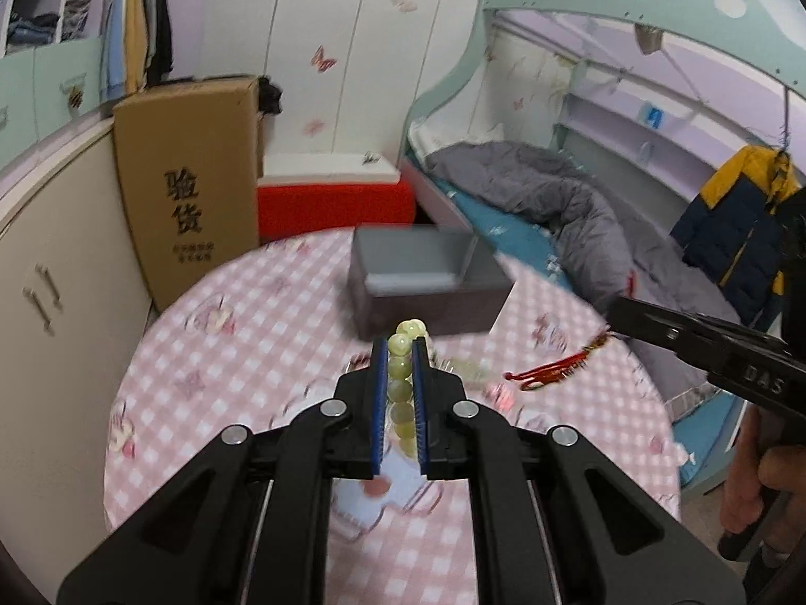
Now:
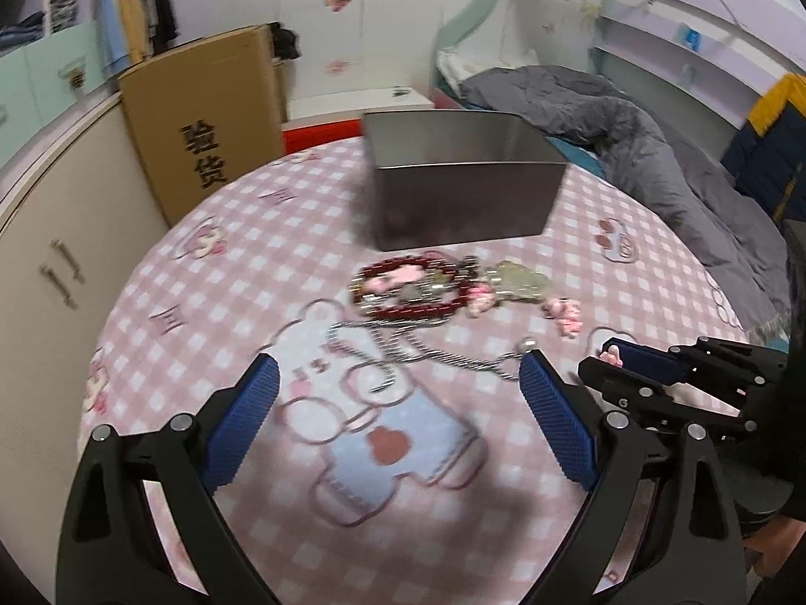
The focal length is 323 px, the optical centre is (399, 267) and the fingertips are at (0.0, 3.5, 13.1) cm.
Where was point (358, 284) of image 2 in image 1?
[348, 371]
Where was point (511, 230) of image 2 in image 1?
[465, 327]
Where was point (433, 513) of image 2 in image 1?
[408, 530]
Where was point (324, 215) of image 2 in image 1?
[317, 308]
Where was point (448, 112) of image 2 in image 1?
[420, 229]
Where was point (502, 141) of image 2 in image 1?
[461, 264]
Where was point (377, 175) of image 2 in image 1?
[367, 296]
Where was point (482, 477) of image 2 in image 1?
[440, 506]
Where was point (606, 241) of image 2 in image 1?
[540, 336]
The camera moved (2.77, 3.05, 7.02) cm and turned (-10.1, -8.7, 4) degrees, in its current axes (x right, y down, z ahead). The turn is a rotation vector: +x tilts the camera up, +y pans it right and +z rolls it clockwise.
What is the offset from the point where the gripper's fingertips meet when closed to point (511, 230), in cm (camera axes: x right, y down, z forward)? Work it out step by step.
In image 1: (465, 327)
Lens distortion: too large to triangulate
Depth by eye ≈ 23.4 cm
Right of the camera ≈ 8.5 cm
Down from the camera ≈ -2.8 cm
From the fingertips = (right, down, depth) - fingertips = (8.5, -2.8, 23.4) - (0.0, 3.5, 13.1) = (8.5, -6.3, 10.3) cm
Between the fingers? no
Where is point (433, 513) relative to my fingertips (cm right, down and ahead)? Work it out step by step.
In image 1: (408, 530)
Lens distortion: too large to triangulate
Depth by eye ≈ 11.5 cm
Right of the camera ≈ 1.5 cm
Down from the camera ≈ 11.3 cm
From the fingertips = (right, down, depth) - fingertips = (1.5, 11.3, 11.5) - (0.0, 3.5, 13.1) = (1.5, 7.8, -1.6) cm
Between the fingers? no
